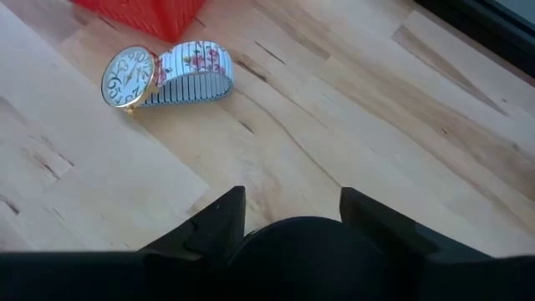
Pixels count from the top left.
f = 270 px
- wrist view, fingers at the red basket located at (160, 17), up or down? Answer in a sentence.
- For the fingers to point right at the red basket, the wrist-cam view says move up.
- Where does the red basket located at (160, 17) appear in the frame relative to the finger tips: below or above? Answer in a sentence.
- The red basket located at (160, 17) appears above the finger tips in the frame.
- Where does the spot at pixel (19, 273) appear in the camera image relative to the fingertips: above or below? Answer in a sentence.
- The spot at pixel (19, 273) appears below the fingertips in the camera image.
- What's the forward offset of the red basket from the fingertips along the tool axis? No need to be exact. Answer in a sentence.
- Along the tool axis, the red basket sits beyond the tool tip by 9 cm.
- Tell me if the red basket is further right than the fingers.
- no
